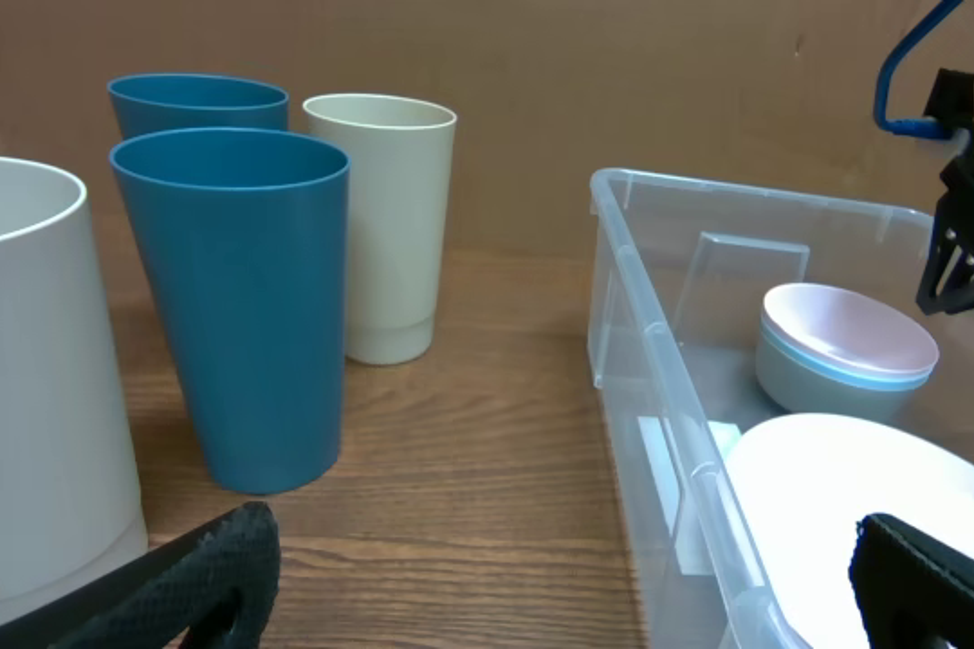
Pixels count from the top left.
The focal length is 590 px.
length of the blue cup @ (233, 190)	0.179 m
